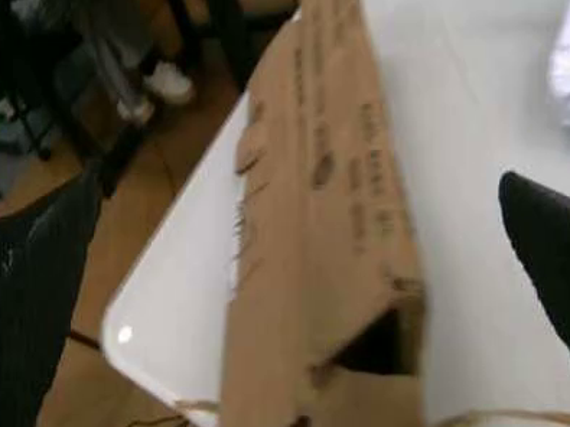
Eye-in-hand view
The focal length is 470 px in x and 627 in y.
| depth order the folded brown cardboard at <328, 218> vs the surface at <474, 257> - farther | The surface at <474, 257> |
